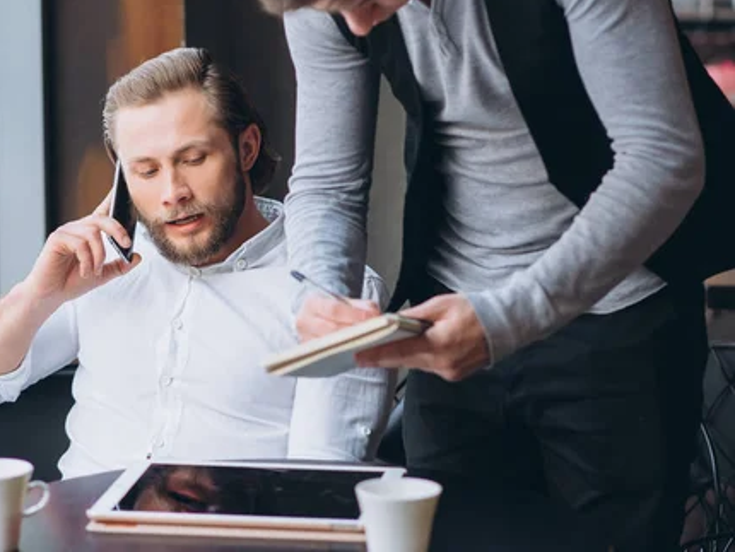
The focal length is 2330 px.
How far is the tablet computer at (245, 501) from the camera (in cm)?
246.4
